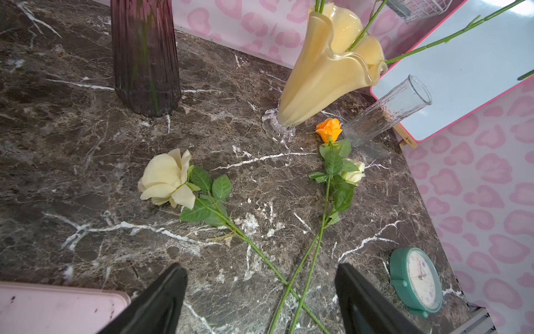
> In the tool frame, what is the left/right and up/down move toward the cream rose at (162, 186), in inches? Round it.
left: 5 and down: 2
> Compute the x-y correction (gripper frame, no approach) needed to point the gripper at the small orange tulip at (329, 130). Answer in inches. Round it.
right: 7 and down: 2
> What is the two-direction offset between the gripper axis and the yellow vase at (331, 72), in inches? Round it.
right: 4 and up: 3
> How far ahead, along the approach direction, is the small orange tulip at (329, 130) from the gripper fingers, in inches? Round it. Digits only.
16
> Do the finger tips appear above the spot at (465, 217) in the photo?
no
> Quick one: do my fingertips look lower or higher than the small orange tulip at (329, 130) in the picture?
lower
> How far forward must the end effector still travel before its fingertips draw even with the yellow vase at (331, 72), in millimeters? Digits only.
233
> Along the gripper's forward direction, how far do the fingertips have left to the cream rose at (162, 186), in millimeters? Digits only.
159
